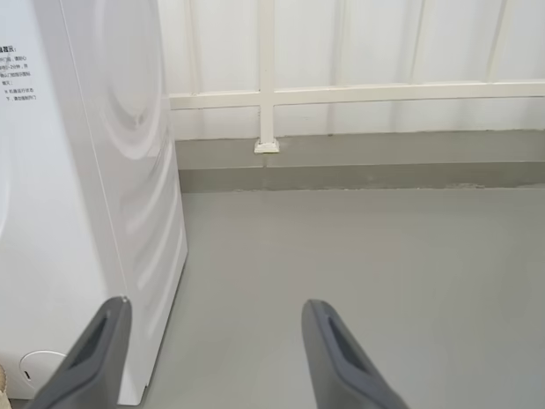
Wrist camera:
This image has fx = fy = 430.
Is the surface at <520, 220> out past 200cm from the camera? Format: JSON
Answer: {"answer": false}
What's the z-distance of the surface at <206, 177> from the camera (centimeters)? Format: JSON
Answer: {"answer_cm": 118.0}
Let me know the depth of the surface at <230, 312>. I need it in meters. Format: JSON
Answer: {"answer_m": 0.762}
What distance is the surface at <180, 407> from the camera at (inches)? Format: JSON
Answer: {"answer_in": 22.8}
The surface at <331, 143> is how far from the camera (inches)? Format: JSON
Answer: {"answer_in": 51.1}
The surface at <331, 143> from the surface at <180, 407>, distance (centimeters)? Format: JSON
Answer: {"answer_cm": 90.0}
